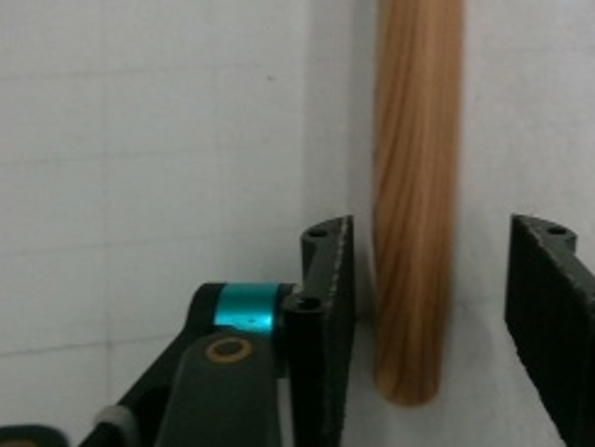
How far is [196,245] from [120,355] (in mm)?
25

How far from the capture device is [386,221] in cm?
9.6

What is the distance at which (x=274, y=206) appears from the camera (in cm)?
11.4

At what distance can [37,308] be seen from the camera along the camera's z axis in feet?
0.36

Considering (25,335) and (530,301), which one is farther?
(25,335)

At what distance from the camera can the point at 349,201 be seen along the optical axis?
0.373 feet

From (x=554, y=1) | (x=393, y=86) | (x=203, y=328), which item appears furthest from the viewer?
(x=554, y=1)

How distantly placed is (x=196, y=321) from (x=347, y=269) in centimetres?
2.5

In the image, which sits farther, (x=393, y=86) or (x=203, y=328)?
(x=393, y=86)

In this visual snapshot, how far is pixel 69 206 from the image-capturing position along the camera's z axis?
0.378ft

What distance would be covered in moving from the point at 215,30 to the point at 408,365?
85mm

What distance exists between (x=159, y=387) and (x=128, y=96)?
0.246ft

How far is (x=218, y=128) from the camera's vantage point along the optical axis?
0.12 m

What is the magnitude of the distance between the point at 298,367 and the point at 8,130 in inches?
3.44

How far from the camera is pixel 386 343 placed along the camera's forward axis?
0.334ft

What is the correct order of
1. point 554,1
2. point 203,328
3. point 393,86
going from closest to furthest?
point 203,328 → point 393,86 → point 554,1

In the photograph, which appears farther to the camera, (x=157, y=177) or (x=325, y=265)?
(x=157, y=177)

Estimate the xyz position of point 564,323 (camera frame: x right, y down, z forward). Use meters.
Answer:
(0.036, 0.014, 0.067)

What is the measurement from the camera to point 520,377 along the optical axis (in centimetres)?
10.2

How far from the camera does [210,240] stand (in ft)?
0.37

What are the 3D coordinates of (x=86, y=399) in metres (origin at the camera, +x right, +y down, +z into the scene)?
(-0.039, 0.033, 0.105)

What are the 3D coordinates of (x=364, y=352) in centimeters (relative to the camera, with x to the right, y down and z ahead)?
(1.4, 2.6, 10.6)
